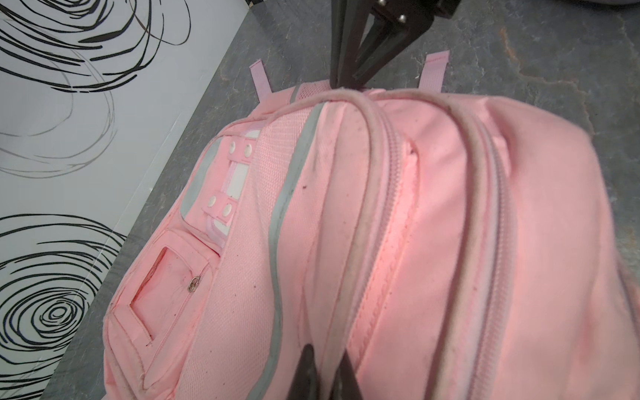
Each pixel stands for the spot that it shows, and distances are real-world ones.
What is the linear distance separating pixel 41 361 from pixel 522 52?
2.606 feet

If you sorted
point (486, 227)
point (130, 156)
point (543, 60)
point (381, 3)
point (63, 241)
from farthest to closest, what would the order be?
point (130, 156), point (63, 241), point (543, 60), point (381, 3), point (486, 227)

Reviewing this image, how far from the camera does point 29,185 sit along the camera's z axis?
391 mm

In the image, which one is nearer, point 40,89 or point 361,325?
point 361,325

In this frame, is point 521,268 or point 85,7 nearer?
point 521,268

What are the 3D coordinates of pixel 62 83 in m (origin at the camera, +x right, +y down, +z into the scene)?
(-0.411, -0.172, 0.414)

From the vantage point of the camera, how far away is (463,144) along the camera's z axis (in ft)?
0.296

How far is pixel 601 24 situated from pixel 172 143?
26.27 inches

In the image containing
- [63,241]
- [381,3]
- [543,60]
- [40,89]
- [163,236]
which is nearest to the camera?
[381,3]

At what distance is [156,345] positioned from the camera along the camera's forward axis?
0.743 ft

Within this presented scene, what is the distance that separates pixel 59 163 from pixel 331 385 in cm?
55.8

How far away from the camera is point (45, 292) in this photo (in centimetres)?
41.1

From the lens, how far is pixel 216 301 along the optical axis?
17.8cm

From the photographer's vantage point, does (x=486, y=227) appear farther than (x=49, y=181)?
No

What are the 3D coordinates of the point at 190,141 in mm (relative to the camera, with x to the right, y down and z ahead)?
(-253, -105, 496)

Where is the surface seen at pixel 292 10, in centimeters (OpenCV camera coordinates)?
(-5.6, -36.5, 53.5)

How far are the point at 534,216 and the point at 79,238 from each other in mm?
613

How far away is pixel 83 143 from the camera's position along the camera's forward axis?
0.438 metres

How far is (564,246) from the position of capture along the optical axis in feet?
0.282

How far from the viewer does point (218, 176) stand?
287 millimetres

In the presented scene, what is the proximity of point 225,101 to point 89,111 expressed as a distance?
0.221 m

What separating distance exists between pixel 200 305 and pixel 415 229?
0.202 m

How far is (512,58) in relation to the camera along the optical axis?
26.6cm
